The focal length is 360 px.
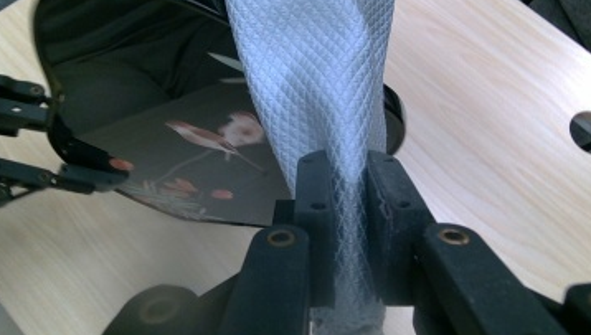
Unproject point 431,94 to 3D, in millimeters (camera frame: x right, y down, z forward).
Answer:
(148, -79, 378)

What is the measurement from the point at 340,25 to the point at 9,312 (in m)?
0.374

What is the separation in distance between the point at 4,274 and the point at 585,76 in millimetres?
618

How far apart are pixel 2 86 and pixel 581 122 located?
52.3 centimetres

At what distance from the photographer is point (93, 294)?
0.323 m

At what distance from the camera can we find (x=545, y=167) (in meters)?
0.358

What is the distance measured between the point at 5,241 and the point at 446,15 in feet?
1.651

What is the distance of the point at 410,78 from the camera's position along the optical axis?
38.3 centimetres

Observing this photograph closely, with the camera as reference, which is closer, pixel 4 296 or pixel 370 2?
pixel 370 2

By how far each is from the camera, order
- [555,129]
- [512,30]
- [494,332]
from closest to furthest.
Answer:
1. [494,332]
2. [555,129]
3. [512,30]

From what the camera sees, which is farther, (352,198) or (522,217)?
(522,217)

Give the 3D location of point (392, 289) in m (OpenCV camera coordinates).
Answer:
(0.021, 0.027, 0.078)

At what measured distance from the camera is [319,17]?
0.100 metres

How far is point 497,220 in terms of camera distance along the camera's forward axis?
0.343 meters

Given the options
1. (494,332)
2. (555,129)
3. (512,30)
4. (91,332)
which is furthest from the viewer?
(512,30)

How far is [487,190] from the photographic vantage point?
351 millimetres

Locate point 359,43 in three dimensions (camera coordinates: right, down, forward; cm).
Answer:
(1.8, -3.4, 9.7)

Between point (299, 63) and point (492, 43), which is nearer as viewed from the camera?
point (299, 63)

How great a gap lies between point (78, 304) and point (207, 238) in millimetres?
120

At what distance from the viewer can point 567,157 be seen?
36.1 centimetres

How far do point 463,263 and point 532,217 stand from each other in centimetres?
35.2

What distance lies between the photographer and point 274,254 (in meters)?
0.065

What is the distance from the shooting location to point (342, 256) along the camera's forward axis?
3.67 inches
